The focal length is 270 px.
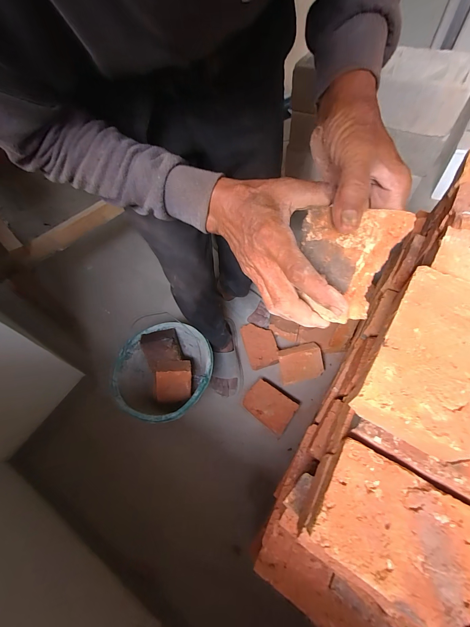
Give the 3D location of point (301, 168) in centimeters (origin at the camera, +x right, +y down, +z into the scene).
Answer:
(21.8, -47.4, 89.5)

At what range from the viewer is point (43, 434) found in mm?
812

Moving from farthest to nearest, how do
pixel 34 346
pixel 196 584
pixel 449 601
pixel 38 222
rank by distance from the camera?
pixel 38 222 > pixel 34 346 > pixel 196 584 > pixel 449 601

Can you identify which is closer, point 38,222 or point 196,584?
point 196,584

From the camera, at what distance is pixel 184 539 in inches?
25.67

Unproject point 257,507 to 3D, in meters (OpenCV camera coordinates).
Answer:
(0.058, 0.497, 0.701)

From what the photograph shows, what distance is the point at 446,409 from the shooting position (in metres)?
0.24

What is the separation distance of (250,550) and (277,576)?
10.88 inches

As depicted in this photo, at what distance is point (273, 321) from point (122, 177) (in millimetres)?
709

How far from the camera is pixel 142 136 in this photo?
34.0 centimetres

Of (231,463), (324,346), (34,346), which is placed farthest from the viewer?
(324,346)

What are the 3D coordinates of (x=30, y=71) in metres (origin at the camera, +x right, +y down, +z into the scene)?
(-0.154, -0.182, 0.206)

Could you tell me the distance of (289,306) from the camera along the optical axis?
0.24 metres

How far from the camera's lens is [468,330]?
10.91 inches

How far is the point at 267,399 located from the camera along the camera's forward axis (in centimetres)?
78.8

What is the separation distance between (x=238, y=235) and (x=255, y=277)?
0.04 metres

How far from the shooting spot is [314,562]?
1.269 ft

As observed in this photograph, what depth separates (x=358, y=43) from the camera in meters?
0.23

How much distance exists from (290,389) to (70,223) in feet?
2.79

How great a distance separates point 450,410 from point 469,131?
4.416 ft

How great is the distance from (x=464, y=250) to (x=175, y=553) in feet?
2.67

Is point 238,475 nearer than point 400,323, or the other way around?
point 400,323
